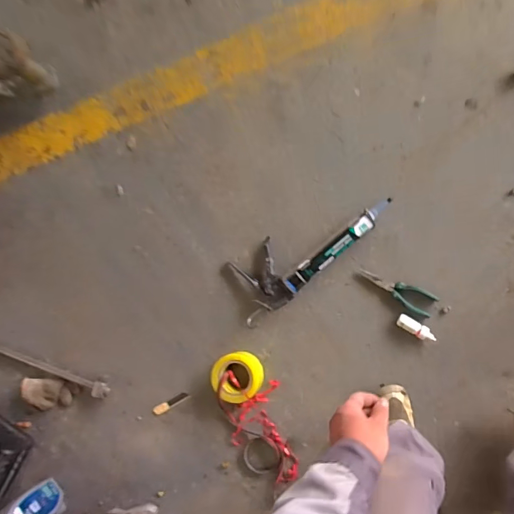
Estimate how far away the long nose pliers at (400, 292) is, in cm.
98.1
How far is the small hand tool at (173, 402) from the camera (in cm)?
105.6
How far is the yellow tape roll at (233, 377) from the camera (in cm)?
101.1
